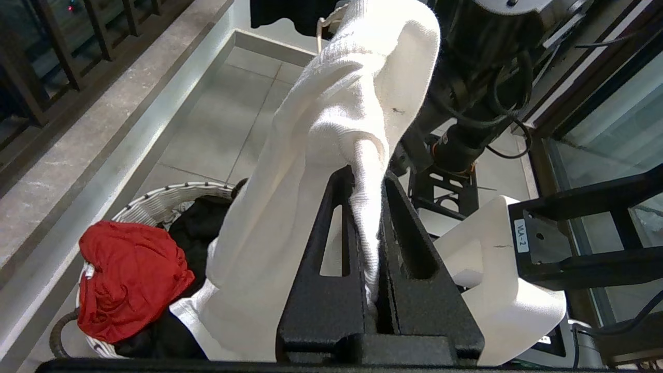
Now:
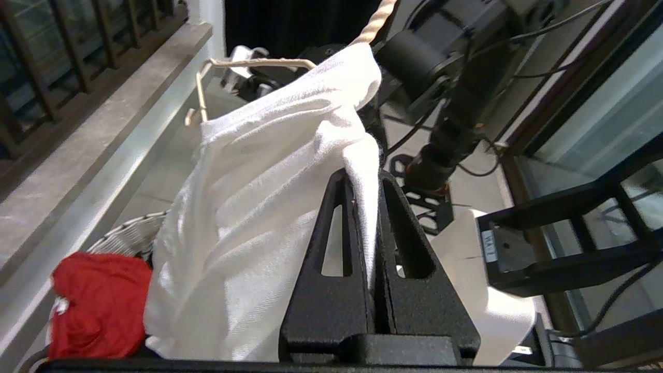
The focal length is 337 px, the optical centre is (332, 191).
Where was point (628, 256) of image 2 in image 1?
out of view
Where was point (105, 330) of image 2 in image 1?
[130, 296]
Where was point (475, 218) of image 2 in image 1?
[507, 206]
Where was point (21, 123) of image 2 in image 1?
[47, 90]
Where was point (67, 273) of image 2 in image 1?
[93, 241]
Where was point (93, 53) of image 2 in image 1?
[115, 19]
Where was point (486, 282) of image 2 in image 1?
[516, 272]
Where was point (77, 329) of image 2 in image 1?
[104, 294]
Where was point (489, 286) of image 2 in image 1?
[519, 277]
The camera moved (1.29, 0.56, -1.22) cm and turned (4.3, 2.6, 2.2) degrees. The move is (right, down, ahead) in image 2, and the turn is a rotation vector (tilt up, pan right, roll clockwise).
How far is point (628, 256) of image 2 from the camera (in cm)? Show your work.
In image 1: out of view, so can't triangulate
Depth by eye ~ 29.0 cm
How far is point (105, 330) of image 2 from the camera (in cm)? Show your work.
In image 1: (130, 296)
Lens distortion: small
Corrected for the turn = (130, 296) rotated by (-4.3, -2.6, -2.2) degrees = (107, 337)
Parallax in y = 337 - 330 = 7 px, too small to triangulate
Depth by eye ~ 53.9 cm
